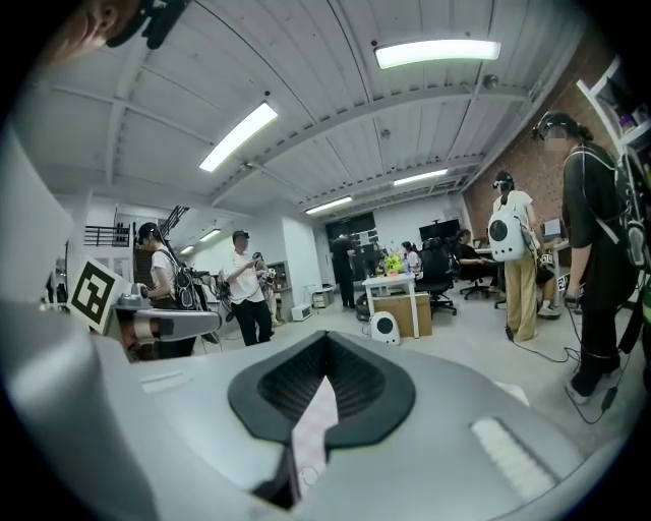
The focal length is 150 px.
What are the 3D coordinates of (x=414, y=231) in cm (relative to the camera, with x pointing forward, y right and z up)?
(423.0, 257.9, 71.7)

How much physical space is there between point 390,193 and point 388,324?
3.43 meters

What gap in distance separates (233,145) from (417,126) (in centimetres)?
248.6

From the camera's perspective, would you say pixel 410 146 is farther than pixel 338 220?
No

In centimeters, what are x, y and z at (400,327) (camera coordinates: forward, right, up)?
(162.0, 84.6, -85.3)

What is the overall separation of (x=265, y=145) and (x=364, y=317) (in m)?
2.98

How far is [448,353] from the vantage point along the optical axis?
108.9cm

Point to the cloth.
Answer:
(313,422)

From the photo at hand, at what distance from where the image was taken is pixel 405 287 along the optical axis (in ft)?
8.73

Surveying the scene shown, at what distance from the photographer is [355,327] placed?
2.22 metres

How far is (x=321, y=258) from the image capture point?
5.13 metres

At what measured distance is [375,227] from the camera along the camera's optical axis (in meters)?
4.71

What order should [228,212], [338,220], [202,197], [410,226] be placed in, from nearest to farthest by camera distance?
[202,197], [228,212], [410,226], [338,220]

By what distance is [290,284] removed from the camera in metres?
3.17

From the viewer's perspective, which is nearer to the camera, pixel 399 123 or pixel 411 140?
pixel 399 123

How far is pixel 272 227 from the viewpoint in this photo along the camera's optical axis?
342.8 centimetres

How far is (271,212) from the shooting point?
3457mm

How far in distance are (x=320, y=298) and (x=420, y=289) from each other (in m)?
2.28
